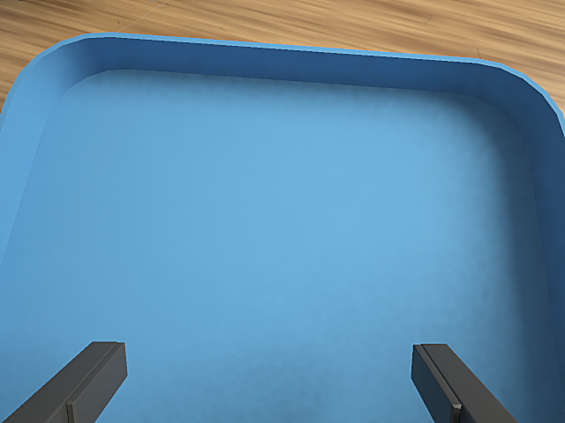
Can you estimate how far the tray located at (280,228) is from the spot at pixel (485,48)? Give it in cm. Leave out the unit.
14.1
Can you estimate how far the spot at pixel (194,418) is from the spot at pixel (404,79)? Give it in cm. Leave out the unit.
16.4
Can you estimate how far the spot at pixel (40,70) is from the spot at pixel (312,191)? Give it in cm. Leave out the unit.
12.6
